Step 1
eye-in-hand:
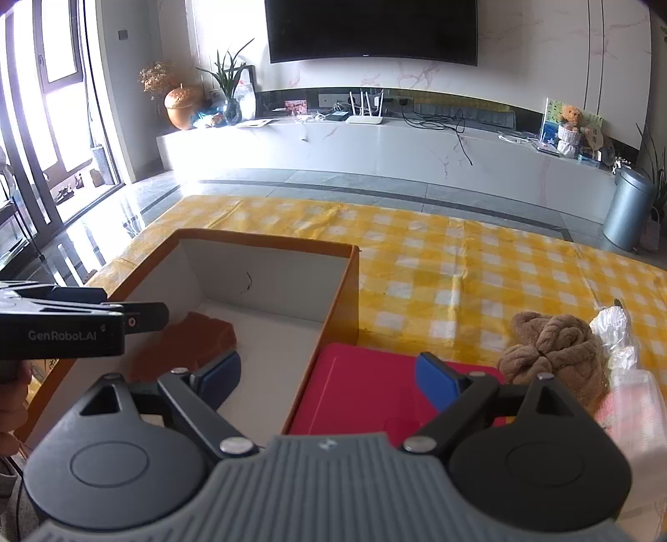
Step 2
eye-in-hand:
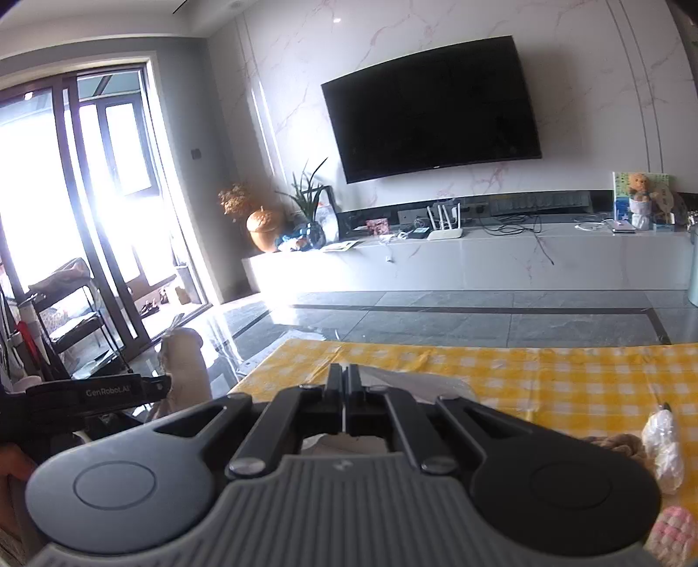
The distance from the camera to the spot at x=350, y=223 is 227.9 centimetres.
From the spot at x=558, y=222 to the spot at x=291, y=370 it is 163.4 centimetres.
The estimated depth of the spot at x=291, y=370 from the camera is 71.8 centimetres.
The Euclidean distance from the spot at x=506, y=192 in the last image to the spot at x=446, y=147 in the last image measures 43.1 centimetres.
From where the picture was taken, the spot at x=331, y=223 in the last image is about 226.7 centimetres away.
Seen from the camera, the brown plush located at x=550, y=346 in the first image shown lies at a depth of 24.7 centimetres.
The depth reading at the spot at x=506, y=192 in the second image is 164.0 centimetres.
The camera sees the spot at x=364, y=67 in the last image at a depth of 167.7 centimetres.
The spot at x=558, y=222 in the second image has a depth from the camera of 151.1 centimetres.
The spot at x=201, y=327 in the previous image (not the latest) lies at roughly 31.1 centimetres from the camera.
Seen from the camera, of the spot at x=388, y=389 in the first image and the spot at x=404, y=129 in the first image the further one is the spot at x=404, y=129 in the first image.
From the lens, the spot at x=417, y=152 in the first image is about 150.5 centimetres away.
